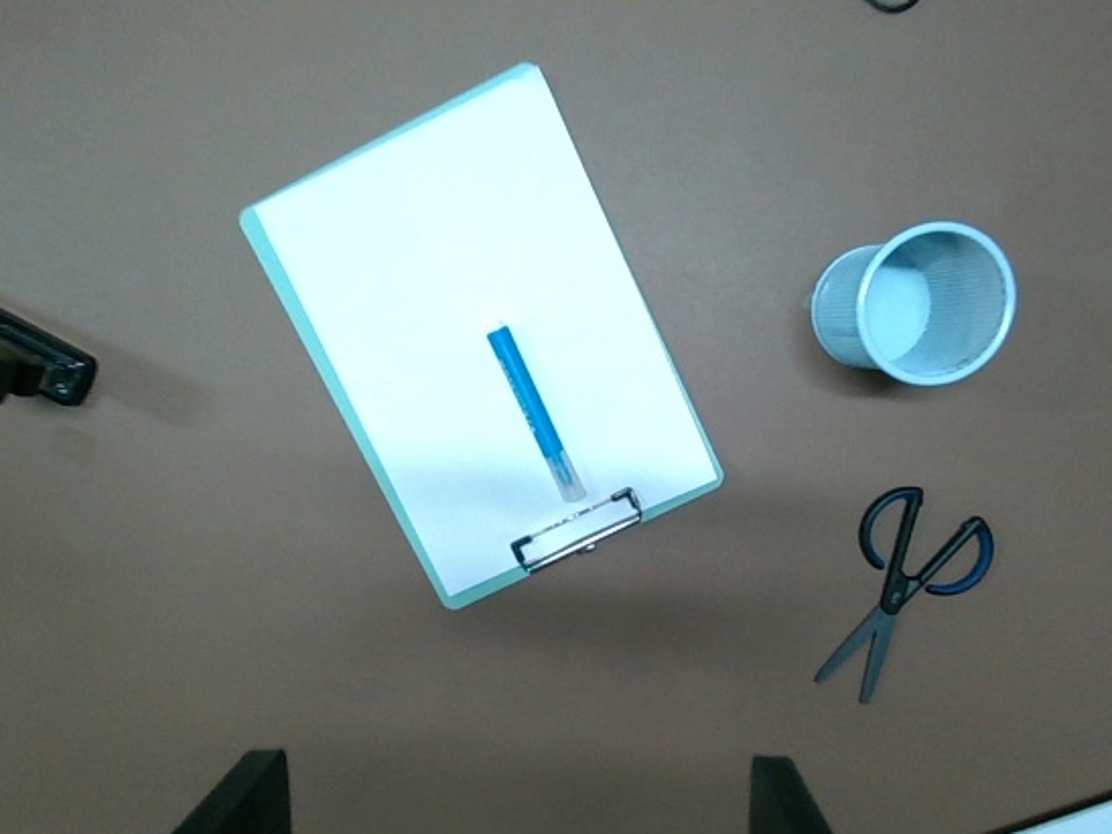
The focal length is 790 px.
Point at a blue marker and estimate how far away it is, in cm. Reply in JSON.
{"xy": [504, 345], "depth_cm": 52.6}
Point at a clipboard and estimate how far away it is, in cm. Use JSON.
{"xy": [459, 228], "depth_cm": 52.4}
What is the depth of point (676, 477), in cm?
55.1
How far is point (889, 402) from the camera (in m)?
0.54
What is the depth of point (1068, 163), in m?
0.51
